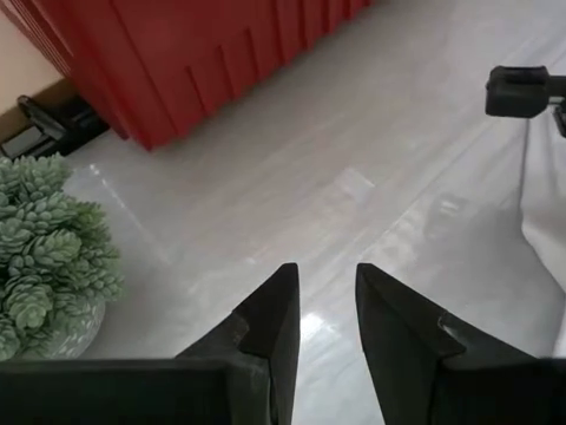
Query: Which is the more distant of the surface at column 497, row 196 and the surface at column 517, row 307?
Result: For the surface at column 497, row 196 versus the surface at column 517, row 307, the deeper object is the surface at column 497, row 196.
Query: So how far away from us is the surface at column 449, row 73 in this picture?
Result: The camera is separated from the surface at column 449, row 73 by 0.397 m.
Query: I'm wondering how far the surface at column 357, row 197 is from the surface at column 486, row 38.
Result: A straight line from the surface at column 486, row 38 to the surface at column 357, row 197 would be 0.252 m long.
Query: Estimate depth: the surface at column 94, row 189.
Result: The picture puts the surface at column 94, row 189 at a depth of 0.363 m.
